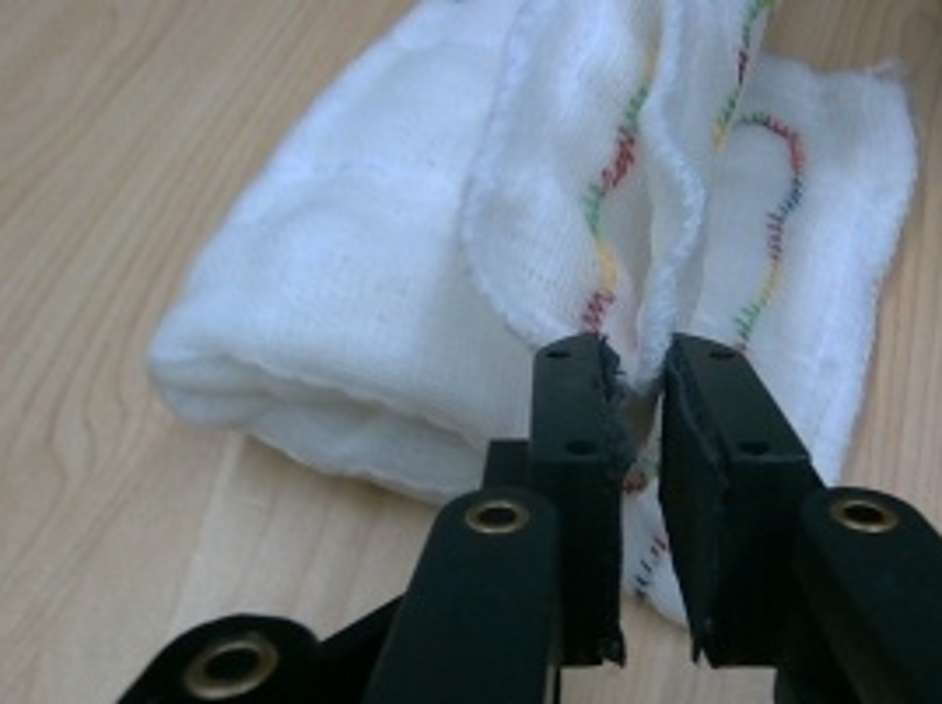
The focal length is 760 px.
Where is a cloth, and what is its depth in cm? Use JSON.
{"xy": [562, 169], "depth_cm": 11.7}
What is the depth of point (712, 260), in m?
0.18
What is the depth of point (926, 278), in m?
0.18
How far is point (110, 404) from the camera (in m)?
0.17
